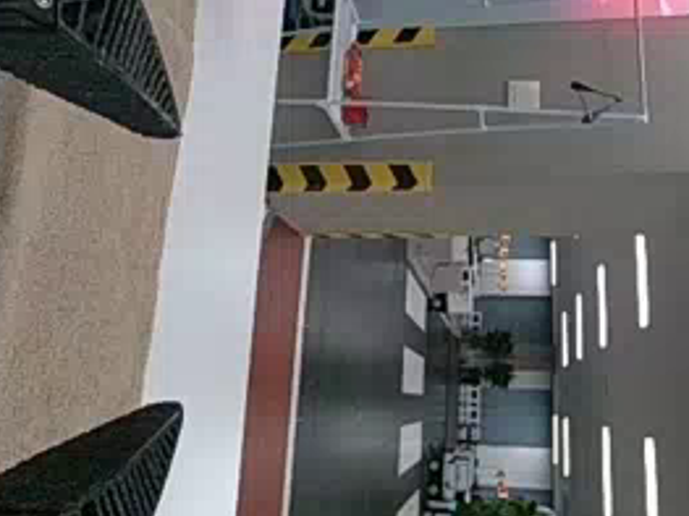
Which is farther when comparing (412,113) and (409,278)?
(409,278)

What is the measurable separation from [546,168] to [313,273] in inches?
66.26

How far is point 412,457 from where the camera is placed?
276.55 inches

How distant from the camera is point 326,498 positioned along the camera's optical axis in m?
3.638

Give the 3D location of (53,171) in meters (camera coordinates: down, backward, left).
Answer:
(-0.047, -0.326, 0.157)

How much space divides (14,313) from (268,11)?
45.5 cm

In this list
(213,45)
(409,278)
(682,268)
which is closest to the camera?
(213,45)

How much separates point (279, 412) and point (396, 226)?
1112 mm

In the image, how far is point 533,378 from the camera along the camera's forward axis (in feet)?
41.150

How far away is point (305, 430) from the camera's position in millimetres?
3286

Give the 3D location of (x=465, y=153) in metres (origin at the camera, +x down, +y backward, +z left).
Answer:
(-0.411, -2.204, -0.475)

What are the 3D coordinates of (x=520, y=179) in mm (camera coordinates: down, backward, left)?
(-303, -2144, -679)

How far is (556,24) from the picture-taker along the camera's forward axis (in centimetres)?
224.4

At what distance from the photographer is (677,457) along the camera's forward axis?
4.675 meters

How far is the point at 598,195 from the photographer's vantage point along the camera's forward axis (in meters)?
2.235

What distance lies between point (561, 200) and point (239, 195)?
201.9 centimetres

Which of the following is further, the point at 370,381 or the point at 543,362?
the point at 543,362

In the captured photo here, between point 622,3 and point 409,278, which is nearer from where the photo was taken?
point 622,3

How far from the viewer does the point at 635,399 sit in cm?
607.2

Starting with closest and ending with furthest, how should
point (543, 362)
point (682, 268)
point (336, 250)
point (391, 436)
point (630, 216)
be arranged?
point (630, 216) → point (336, 250) → point (682, 268) → point (391, 436) → point (543, 362)

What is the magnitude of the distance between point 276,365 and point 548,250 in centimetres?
1065.7

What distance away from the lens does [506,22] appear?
2311 mm

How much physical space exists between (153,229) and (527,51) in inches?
86.25
